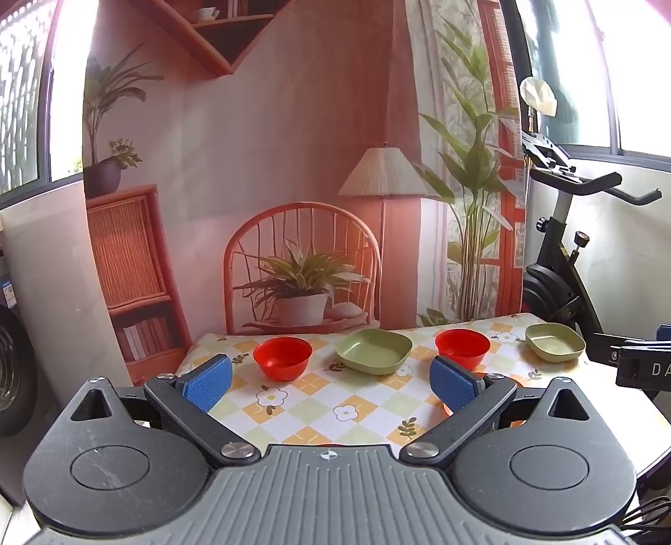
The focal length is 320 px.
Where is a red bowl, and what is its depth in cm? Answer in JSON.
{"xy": [292, 352], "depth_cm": 65.1}
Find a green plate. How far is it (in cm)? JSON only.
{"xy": [367, 351], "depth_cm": 67.9}
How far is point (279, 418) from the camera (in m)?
0.491
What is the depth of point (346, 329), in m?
0.886
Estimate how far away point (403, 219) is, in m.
0.806
